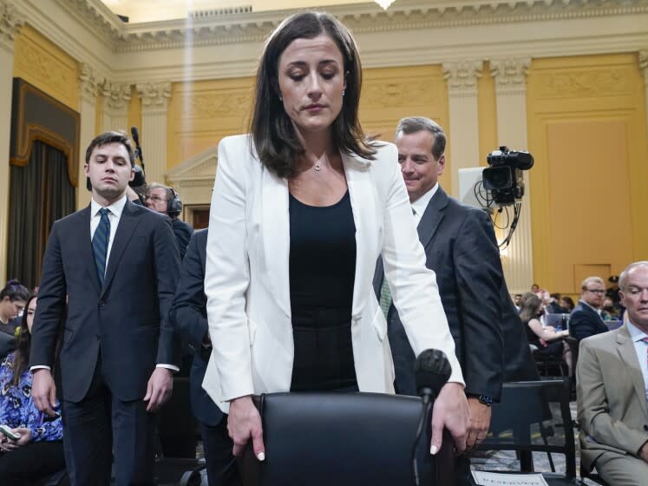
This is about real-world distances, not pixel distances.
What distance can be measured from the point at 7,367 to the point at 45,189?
322 inches

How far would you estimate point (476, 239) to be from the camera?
73.8 inches

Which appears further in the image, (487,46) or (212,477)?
(487,46)

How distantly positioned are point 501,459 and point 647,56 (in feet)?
32.1

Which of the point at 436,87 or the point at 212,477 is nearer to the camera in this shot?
the point at 212,477

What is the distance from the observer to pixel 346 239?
47.3 inches

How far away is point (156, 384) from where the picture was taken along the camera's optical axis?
2.06 m

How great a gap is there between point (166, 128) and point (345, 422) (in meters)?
12.4

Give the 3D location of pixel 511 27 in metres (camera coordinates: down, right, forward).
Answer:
(-4.04, 3.51, 11.69)

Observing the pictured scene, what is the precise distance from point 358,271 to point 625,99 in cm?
1204

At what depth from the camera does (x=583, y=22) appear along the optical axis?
1153cm

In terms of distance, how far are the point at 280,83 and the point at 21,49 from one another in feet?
33.9

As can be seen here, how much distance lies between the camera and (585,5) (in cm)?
1139

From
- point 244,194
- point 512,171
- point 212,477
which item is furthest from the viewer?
point 512,171

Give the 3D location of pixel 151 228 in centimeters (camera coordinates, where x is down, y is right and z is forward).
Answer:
(-5, -64, 230)

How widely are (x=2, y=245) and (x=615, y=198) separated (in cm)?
1047

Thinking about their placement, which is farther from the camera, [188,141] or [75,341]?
[188,141]

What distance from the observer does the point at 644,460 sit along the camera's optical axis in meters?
2.41

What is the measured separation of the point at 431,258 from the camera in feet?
6.20

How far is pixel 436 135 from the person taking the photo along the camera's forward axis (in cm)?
214

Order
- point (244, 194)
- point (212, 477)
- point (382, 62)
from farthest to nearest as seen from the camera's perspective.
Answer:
point (382, 62) → point (212, 477) → point (244, 194)

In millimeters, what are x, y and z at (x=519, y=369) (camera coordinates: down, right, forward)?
(463, 716, 2292)

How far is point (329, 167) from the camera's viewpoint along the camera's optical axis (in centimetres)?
130
